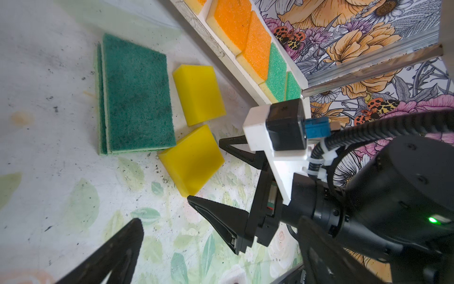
<question>Which way, rightward or leftward in the camera's view, must the orange sponge at (253, 58) be slid to knock into the dark green sponge at (137, 107)?
Options: rightward | leftward</question>
<answer>leftward</answer>
<question>Would the dark green sponge at (137, 107) be cut away before the middle if you cropped the photo bit by bit from its left side?
Options: yes | no</question>
<answer>yes</answer>
<question>Tearing strips off a print of this image starting at its top, which of the orange sponge at (253, 58) or the yellow foam sponge at (191, 161) is torn away first?
Options: the orange sponge | the yellow foam sponge</question>
<answer>the orange sponge</answer>
<question>Is it false that the dark green sponge at (137, 107) is closer to the camera than the orange sponge at (253, 58)?
Options: no | yes</question>
<answer>no</answer>
